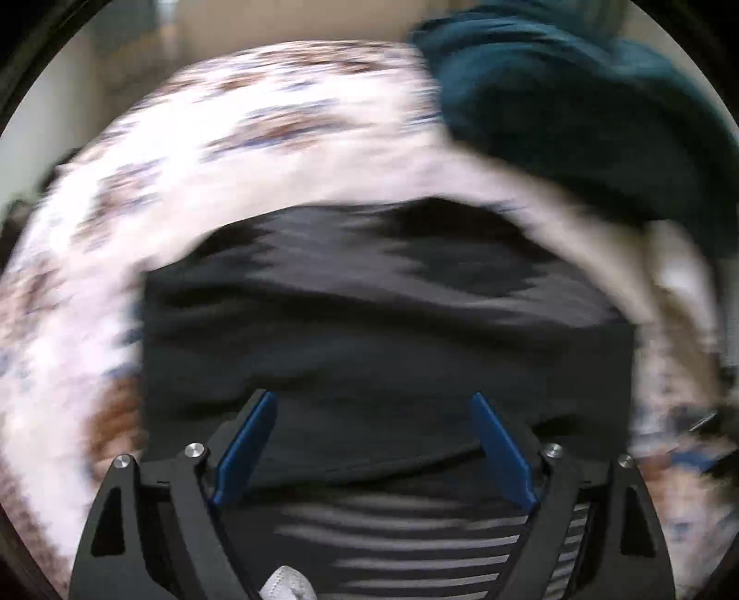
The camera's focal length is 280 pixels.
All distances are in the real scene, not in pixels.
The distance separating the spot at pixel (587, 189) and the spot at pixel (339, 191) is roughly 363mm.
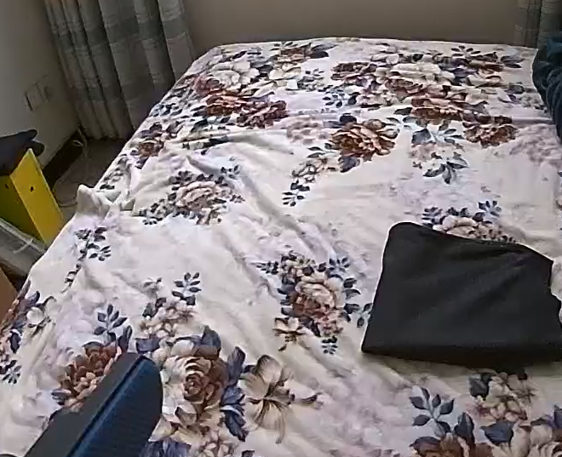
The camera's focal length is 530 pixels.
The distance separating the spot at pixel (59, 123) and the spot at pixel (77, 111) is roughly 112mm.
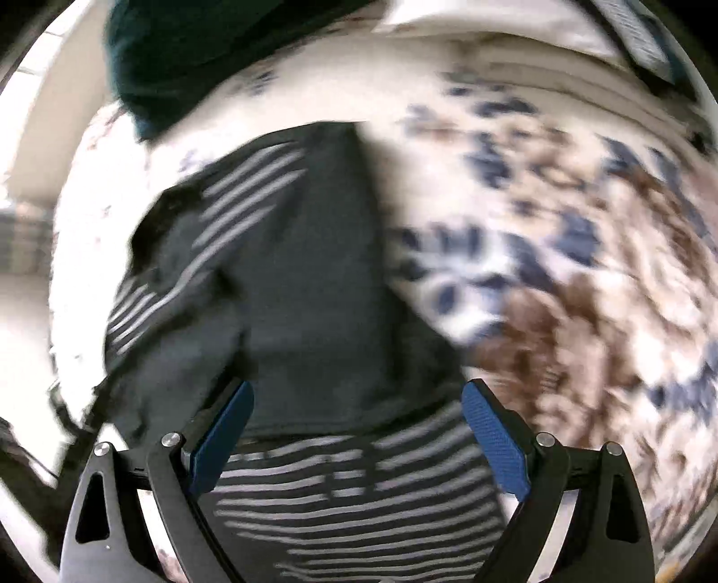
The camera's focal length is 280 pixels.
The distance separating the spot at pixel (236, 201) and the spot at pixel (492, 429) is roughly 230mm.
